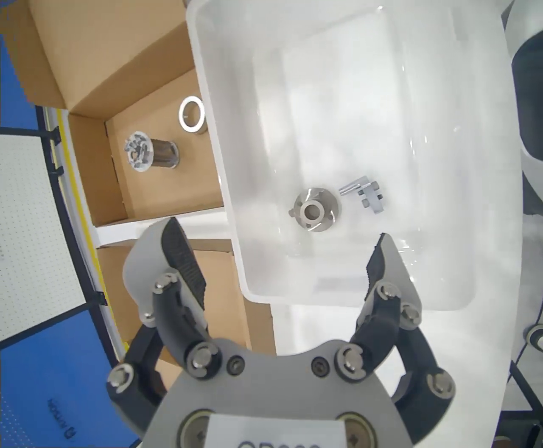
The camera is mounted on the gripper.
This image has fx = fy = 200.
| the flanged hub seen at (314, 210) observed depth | 249 mm. |
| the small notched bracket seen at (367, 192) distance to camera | 213 mm. |
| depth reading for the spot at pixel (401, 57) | 190 mm. |
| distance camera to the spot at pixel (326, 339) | 296 mm. |
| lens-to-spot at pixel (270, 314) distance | 323 mm. |
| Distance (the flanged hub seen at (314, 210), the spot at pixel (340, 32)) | 197 mm. |
